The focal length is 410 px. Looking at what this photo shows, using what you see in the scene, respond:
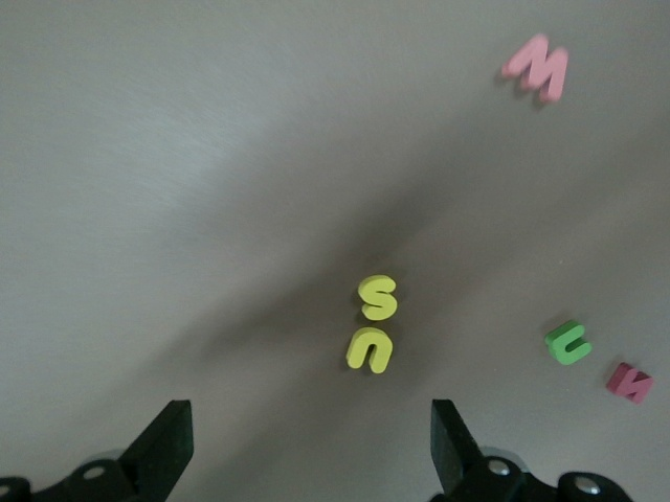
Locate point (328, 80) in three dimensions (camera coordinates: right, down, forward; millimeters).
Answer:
(-5, -90, 206)

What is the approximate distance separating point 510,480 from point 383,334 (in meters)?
0.14

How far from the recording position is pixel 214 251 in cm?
21.4

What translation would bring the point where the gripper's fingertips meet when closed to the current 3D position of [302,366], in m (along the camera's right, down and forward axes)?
(-0.011, 0.002, 0.071)

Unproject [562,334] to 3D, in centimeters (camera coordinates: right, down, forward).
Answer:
(14.2, 5.0, 25.5)

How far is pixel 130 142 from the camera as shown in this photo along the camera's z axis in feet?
0.65

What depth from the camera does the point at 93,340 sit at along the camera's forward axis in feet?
0.70

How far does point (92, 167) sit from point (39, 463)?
0.17 m

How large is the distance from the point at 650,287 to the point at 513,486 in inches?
9.39

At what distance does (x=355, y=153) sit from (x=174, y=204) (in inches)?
3.83

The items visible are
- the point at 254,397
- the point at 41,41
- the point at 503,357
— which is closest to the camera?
the point at 41,41

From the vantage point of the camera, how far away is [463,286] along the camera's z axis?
24.2 centimetres

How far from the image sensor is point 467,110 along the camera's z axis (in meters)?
0.22

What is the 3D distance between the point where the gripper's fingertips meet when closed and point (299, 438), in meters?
0.10

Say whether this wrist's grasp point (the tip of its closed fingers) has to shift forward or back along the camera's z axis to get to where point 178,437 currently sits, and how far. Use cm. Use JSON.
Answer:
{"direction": "back", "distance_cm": 2.7}

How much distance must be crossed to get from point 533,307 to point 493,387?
0.06 m

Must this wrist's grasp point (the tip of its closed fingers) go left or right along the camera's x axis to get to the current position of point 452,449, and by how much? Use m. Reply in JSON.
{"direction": "right", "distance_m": 0.044}

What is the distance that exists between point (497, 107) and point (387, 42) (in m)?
0.07

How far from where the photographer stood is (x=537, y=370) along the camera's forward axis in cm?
26.4

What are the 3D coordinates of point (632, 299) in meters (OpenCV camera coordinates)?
(0.194, 0.029, 0.265)

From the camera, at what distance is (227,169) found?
0.679 feet

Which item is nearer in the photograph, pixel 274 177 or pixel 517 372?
pixel 274 177

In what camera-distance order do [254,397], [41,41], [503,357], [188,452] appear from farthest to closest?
[503,357], [254,397], [41,41], [188,452]

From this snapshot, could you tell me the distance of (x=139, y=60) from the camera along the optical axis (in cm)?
19.0

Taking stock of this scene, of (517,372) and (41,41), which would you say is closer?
(41,41)

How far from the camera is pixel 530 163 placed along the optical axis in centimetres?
23.4

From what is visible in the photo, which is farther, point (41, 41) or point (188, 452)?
point (41, 41)
